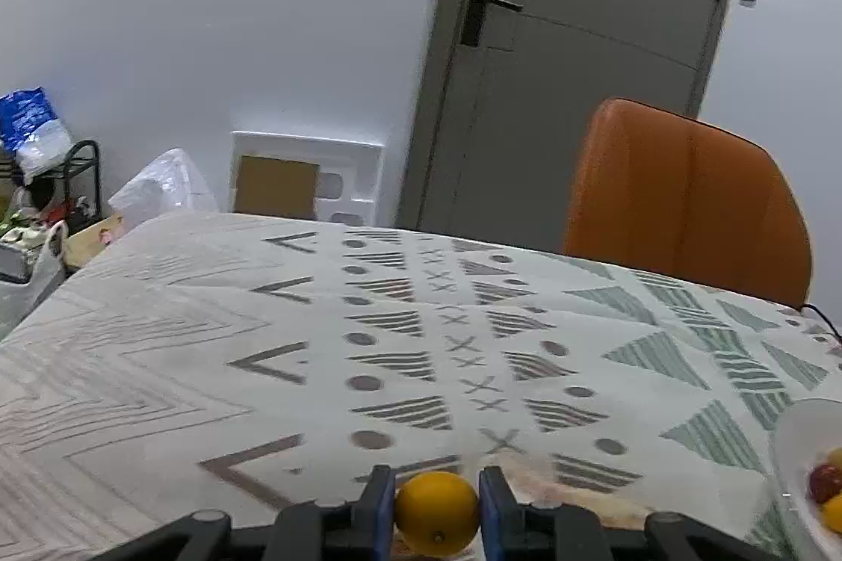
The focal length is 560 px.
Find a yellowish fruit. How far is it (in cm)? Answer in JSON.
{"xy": [435, 504], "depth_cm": 12.5}
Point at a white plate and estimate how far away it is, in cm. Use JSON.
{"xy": [812, 427], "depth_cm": 28.7}
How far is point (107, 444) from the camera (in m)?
0.212
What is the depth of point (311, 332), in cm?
32.1
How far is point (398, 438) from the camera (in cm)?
25.4
